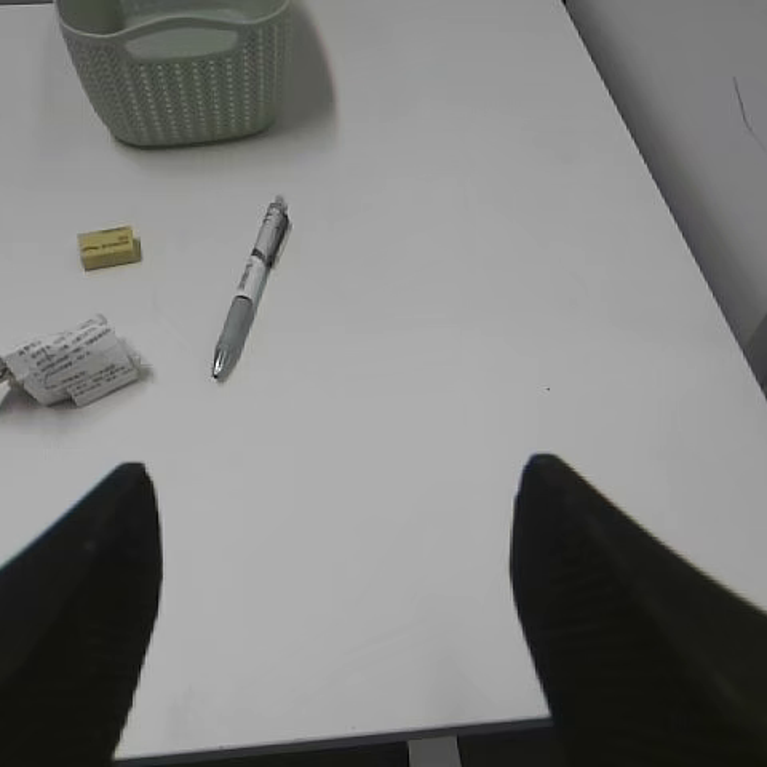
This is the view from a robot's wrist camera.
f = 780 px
Query: How far in front of the end effector tip, along its axis, is the waste paper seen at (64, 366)?
[A] 25.0 cm
[B] 174.1 cm
[C] 91.1 cm
[D] 47.7 cm
Result: [A] 25.0 cm
Query: How much left-right adjustment before the fingers are lined up with the waste paper?
[A] left: 13.0 cm
[B] right: 13.0 cm
Result: [A] left: 13.0 cm
